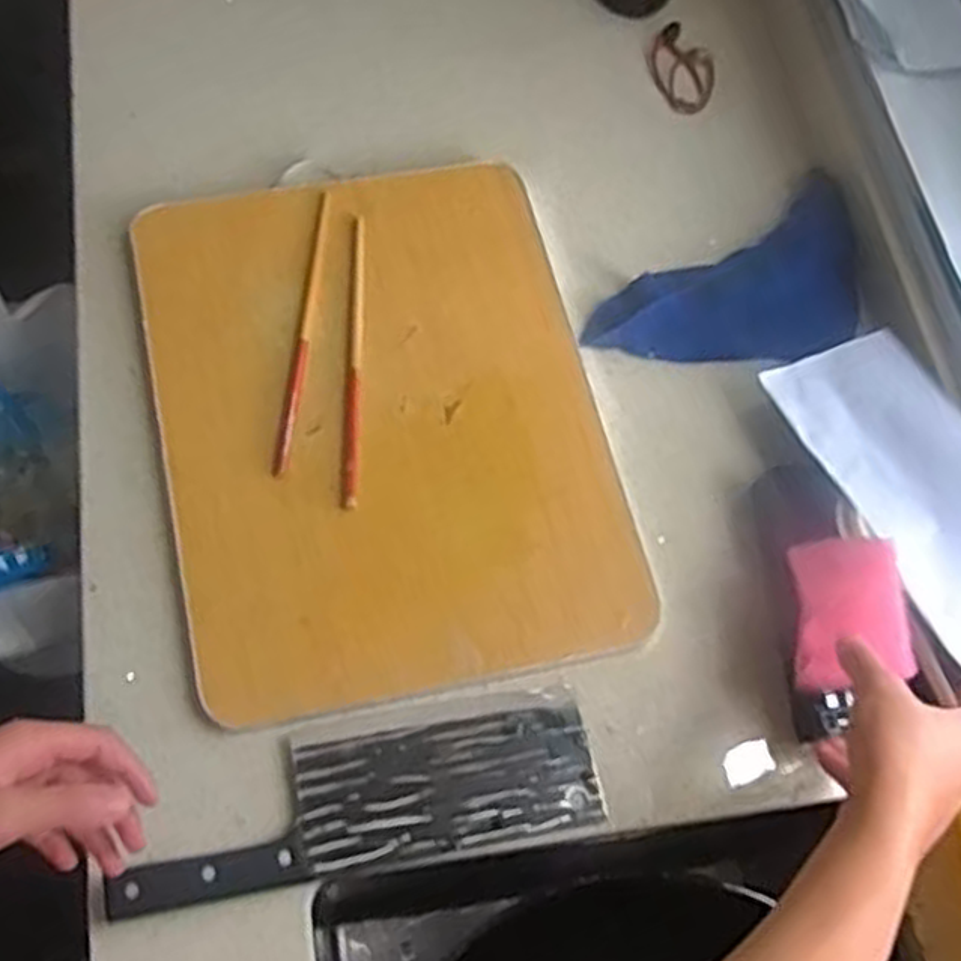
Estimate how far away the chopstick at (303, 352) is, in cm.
72.1
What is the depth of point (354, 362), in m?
0.71
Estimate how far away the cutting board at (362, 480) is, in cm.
70.5
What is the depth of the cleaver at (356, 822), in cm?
60.1
